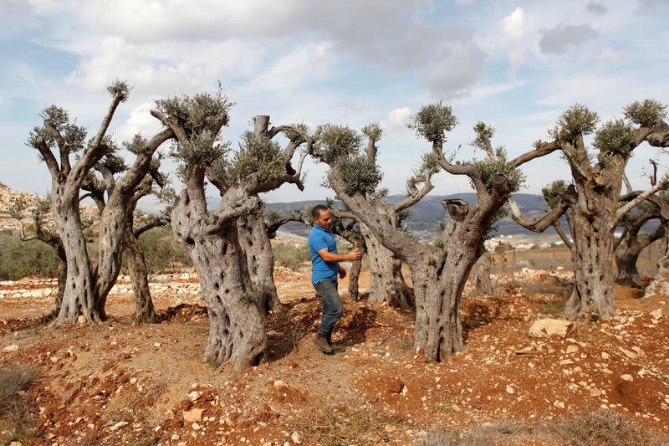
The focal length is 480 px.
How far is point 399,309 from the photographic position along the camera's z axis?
1181cm

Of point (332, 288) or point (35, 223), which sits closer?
point (332, 288)

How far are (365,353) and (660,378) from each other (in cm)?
390

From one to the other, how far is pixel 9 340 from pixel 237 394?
5326mm

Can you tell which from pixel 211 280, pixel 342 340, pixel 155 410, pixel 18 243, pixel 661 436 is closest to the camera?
pixel 661 436

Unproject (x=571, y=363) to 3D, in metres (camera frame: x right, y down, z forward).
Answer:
(3.15, 1.87, 6.38)

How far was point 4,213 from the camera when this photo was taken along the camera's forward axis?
34.9 metres

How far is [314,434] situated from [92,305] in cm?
630

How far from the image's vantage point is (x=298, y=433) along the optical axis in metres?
5.09

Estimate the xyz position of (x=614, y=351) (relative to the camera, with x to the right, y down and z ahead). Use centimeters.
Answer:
(392, 180, 672)

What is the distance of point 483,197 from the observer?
6.73 m

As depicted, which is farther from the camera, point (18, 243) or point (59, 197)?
point (18, 243)

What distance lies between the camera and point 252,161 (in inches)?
275

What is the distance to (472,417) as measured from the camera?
5.52 metres

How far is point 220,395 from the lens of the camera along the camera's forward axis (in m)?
5.84

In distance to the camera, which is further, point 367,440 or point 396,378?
point 396,378

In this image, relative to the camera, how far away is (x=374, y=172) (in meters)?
9.67

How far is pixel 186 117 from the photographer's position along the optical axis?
7926 mm

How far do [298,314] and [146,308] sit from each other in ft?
10.6

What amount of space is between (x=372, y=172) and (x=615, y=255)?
11127 millimetres

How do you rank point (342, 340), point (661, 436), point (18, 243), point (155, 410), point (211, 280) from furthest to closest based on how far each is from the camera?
point (18, 243)
point (342, 340)
point (211, 280)
point (155, 410)
point (661, 436)

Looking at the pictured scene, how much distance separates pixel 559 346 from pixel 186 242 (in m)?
5.60

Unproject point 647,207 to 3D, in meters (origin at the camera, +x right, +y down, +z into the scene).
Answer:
(10.51, -0.51, 16.11)
